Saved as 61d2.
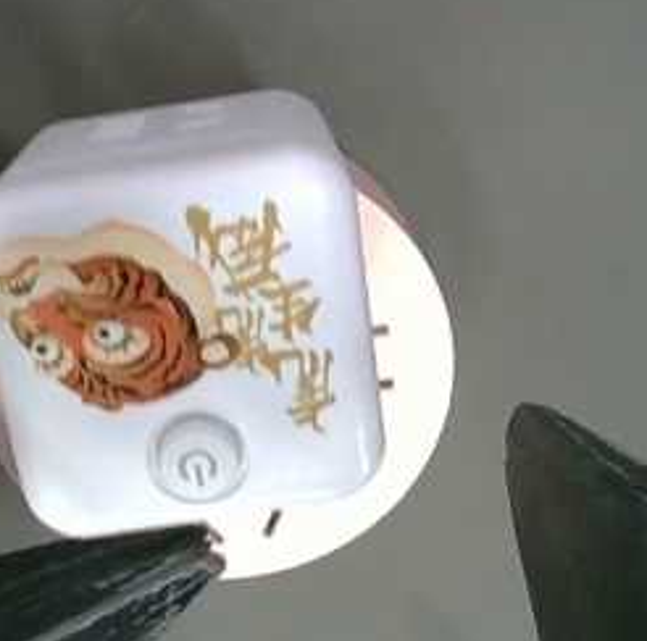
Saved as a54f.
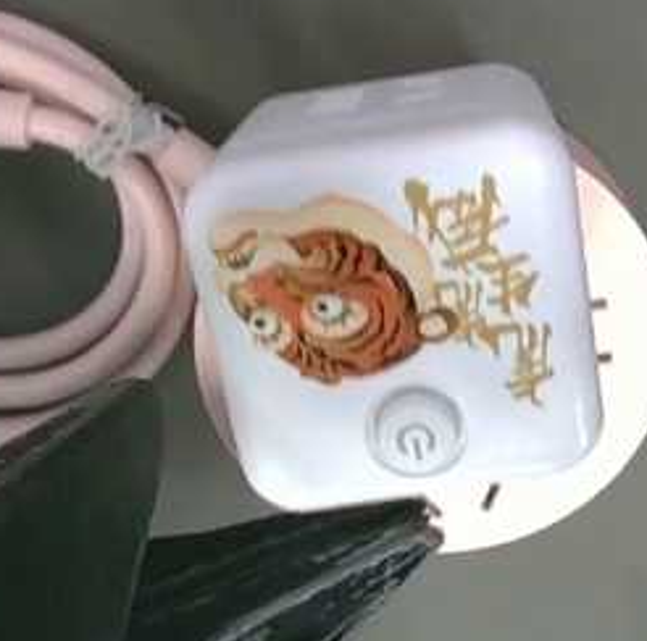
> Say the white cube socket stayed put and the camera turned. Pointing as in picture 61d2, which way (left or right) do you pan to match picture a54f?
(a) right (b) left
b
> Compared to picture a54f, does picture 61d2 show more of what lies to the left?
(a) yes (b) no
b
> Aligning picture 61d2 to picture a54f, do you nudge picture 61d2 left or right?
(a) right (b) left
a
